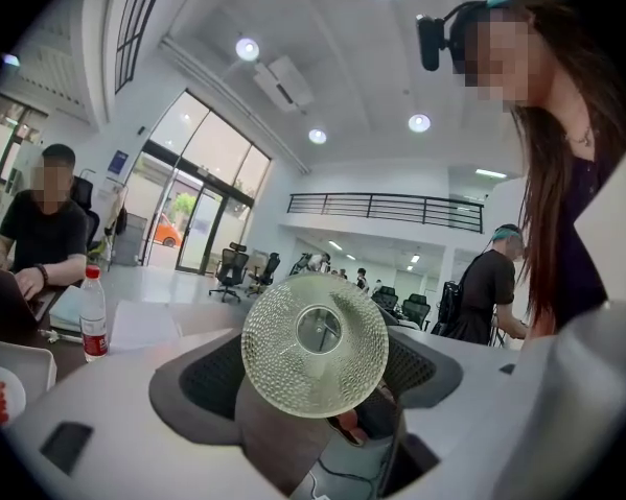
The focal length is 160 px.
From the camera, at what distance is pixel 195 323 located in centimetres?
51.0

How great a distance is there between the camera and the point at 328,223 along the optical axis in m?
4.666

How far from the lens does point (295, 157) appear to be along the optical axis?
4.833 meters

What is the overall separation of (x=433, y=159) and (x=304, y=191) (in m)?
4.263

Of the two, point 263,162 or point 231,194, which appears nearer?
point 231,194

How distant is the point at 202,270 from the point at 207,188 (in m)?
2.177

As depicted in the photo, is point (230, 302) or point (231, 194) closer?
point (230, 302)

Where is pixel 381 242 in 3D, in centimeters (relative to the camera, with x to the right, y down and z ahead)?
(193.4, -20.8, 421.6)

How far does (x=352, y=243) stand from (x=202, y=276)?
14.924 feet

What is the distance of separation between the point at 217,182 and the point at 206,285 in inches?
104.25

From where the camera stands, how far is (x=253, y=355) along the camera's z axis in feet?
0.268

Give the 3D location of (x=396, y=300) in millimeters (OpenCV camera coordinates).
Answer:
(1635, 980, 2799)

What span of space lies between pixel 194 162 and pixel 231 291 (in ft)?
10.573

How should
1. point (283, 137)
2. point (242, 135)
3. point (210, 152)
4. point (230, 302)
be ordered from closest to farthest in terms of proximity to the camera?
point (230, 302), point (210, 152), point (242, 135), point (283, 137)

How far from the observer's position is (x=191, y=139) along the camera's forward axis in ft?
9.057

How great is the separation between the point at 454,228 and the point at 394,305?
241.1 centimetres

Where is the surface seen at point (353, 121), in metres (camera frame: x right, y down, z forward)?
(1.150, -3.626, 3.655)

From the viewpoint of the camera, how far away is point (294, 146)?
480.4 centimetres

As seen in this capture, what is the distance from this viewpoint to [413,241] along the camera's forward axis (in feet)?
11.396

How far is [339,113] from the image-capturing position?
11.605 feet

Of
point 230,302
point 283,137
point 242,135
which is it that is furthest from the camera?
point 283,137

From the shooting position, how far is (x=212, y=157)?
131.31 inches
